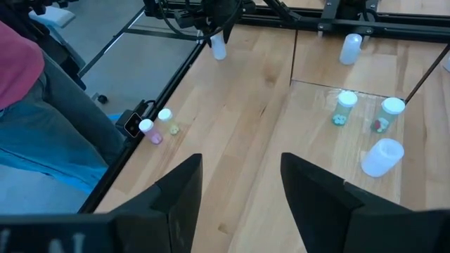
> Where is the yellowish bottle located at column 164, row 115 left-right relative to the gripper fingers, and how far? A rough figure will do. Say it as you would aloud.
Left: one hundred twenty-nine millimetres
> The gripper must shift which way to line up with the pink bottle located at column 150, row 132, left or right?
Left
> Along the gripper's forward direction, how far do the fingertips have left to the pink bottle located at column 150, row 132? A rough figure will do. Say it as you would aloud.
Three hundred twenty-five millimetres
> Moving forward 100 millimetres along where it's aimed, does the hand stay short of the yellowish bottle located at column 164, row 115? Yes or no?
Yes
